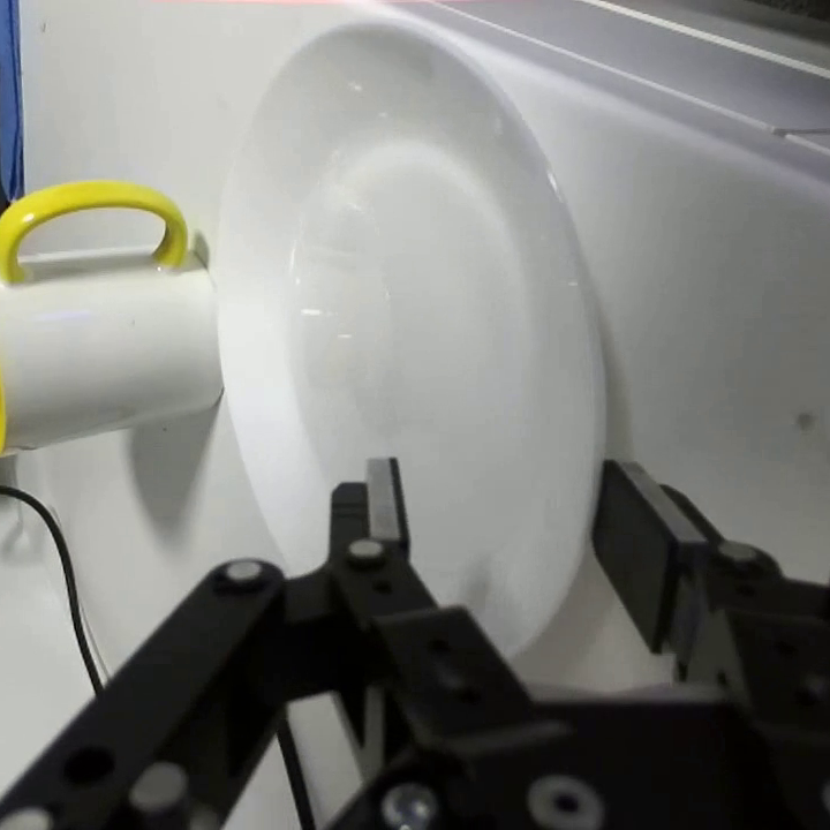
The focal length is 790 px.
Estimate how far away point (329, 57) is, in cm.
22.6
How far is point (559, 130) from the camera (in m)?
0.19
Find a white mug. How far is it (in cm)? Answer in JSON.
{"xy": [108, 347], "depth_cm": 31.0}
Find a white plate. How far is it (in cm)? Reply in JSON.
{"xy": [436, 311], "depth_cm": 23.1}
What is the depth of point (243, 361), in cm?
29.9
